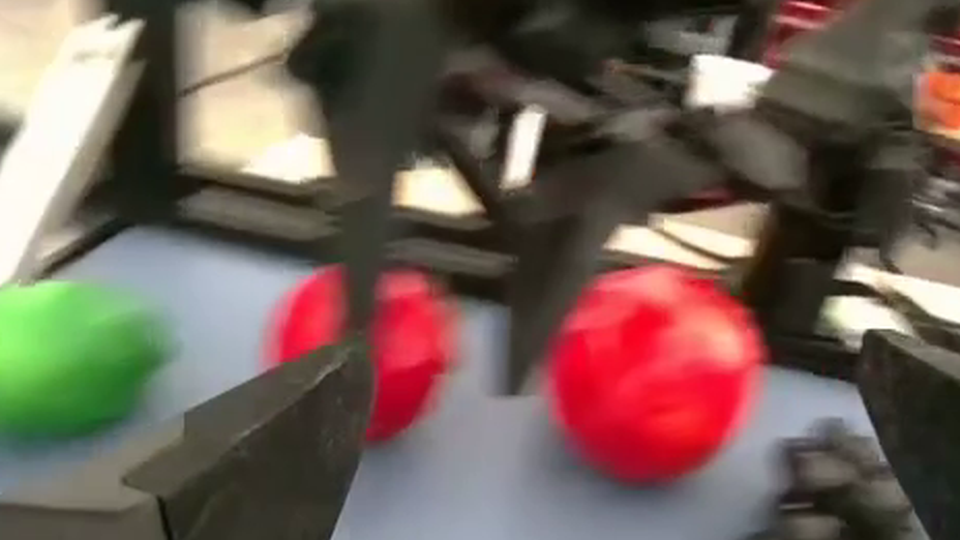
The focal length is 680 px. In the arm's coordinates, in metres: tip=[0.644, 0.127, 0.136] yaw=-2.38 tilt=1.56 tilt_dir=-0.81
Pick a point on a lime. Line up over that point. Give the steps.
Lime: pixel (44, 358)
Where the gripper would land: below the picture
Offset right in the picture ≈ -0.155 m
Offset up in the picture ≈ 0.082 m
Picture right, in the arm's axes = (cos(yaw), sin(yaw)) = (cos(-2.38), sin(-2.38)) = (-0.724, -0.690)
Picture up, in the arm's axes = (-sin(yaw), cos(yaw)) = (0.690, -0.724)
Move = offset right × picture right + offset up × picture up = -0.155 × (-0.724, -0.690) + 0.082 × (0.690, -0.724) = (0.169, 0.048) m
Goal = tip + move = (0.644, 0.127) + (0.169, 0.048) = (0.813, 0.175) m
Length of the move = √(0.169² + 0.048²) = 0.176 m
Lined up already (within 0.02 m)? 0.176 ≥ 0.02, so no
